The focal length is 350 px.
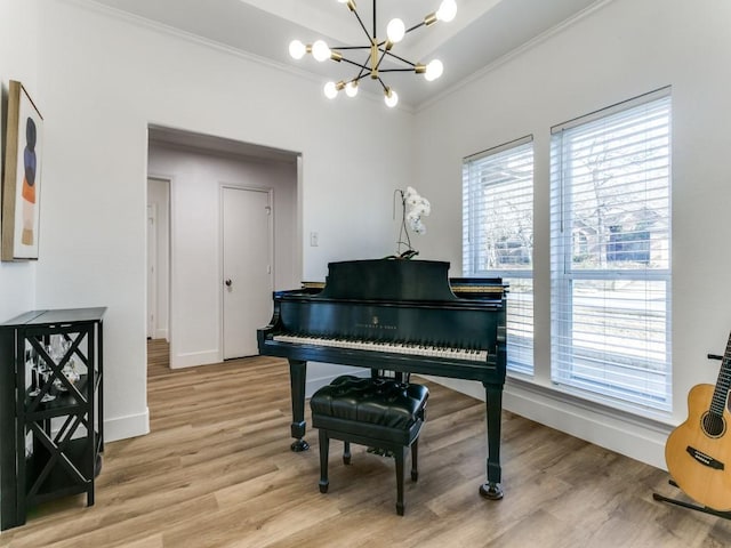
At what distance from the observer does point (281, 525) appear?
1.52 m

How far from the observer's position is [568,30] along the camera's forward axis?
2396 millimetres

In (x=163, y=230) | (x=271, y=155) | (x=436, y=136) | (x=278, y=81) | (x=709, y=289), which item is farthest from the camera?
(x=163, y=230)

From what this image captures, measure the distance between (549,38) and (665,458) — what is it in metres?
2.76

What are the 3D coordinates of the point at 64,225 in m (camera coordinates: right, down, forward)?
(-1.87, -0.30, 2.16)

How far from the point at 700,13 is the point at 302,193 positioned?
273 centimetres

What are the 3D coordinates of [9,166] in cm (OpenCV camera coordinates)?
(-161, -49, 157)

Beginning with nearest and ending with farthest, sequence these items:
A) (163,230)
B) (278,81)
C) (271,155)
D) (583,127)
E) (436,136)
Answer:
(583,127) < (278,81) < (436,136) < (271,155) < (163,230)

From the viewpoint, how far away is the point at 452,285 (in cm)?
235

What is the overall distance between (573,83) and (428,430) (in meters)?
2.60

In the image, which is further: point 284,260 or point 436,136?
point 284,260

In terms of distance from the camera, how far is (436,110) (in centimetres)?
349

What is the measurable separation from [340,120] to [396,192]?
902 mm

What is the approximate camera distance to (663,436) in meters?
1.97

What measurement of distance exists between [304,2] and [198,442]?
3.10 m

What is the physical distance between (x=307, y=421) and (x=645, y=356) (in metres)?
2.26

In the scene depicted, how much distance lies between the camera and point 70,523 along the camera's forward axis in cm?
153

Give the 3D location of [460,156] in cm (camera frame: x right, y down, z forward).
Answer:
(89, -109, 324)

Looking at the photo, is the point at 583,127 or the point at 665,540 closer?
the point at 665,540

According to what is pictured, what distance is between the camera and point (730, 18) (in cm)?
174

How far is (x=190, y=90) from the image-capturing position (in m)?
2.55

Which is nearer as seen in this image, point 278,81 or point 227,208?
point 278,81

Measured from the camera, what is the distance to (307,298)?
2.17 metres
